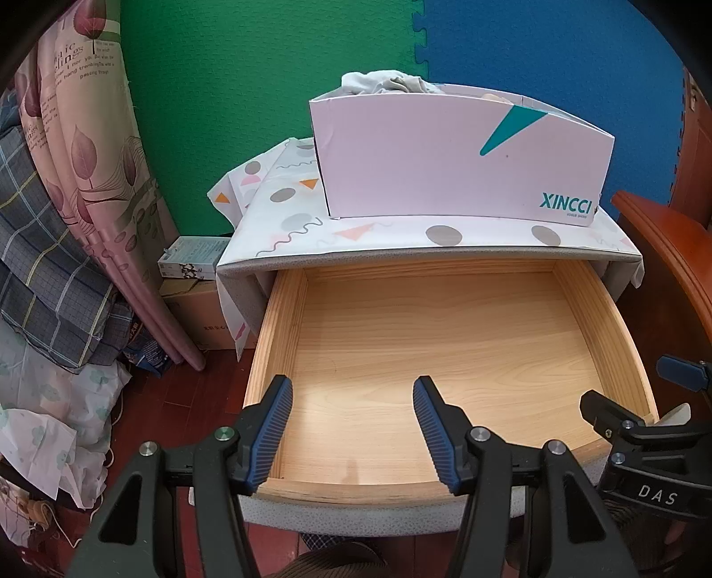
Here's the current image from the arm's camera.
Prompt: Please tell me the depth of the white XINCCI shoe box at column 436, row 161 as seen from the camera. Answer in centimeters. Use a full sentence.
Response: From where the picture was taken, the white XINCCI shoe box at column 436, row 161 is about 18.9 centimeters away.

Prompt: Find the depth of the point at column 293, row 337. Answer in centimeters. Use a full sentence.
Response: Measured from the camera, the point at column 293, row 337 is 30.0 centimeters away.

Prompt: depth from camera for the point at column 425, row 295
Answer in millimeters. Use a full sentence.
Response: The estimated depth of the point at column 425, row 295 from the camera is 342 millimeters.

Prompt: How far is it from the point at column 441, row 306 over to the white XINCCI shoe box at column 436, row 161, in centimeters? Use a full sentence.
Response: In the real scene, the point at column 441, row 306 and the white XINCCI shoe box at column 436, row 161 are separated by 18.7 centimeters, point to point.

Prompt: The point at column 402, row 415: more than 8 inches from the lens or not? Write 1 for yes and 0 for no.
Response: 1

